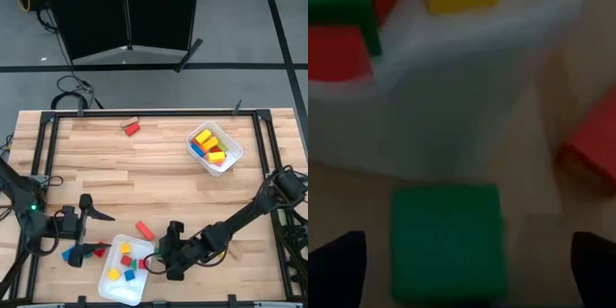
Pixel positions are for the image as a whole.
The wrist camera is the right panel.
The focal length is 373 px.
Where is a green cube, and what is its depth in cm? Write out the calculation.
Position in the image: (447, 243)
Opposite edges: (390, 246), (505, 246)
Size in pixels = 505 - 390 = 115 px
True size: about 3.1 cm
Distance = focal length * true size / size in pixels = 373 * 3.1 / 115 = 10.1 cm
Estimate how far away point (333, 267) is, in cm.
8.1
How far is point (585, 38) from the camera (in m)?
0.163
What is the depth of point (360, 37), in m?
0.119
